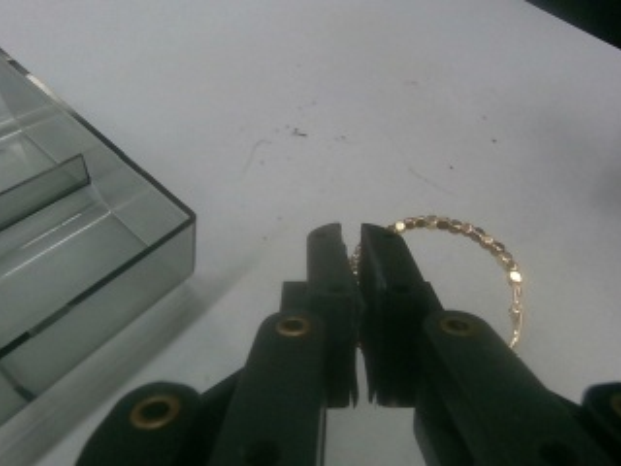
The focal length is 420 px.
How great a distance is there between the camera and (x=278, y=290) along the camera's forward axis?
0.170 metres

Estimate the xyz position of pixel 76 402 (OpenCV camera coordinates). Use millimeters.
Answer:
(-74, 54, 132)

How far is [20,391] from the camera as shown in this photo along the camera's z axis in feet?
0.376

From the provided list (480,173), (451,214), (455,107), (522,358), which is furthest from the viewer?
(455,107)

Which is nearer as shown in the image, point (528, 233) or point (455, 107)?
point (528, 233)

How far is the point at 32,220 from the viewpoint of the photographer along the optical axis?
6.20 inches

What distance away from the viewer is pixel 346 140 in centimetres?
23.2

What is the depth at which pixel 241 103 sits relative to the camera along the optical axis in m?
0.231

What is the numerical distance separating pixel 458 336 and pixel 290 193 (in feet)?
0.468

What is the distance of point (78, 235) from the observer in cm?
16.3

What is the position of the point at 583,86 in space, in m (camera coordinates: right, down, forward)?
(0.216, -0.116, 0.332)

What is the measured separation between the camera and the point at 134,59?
0.762ft

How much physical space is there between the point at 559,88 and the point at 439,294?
23.6 centimetres

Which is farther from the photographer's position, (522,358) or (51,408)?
(522,358)

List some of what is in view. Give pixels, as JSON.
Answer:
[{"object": "clear box", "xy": [43, 253]}]

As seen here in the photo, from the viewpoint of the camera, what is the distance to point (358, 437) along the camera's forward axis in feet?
0.474

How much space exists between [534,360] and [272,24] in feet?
0.832

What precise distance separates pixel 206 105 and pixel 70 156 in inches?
3.15
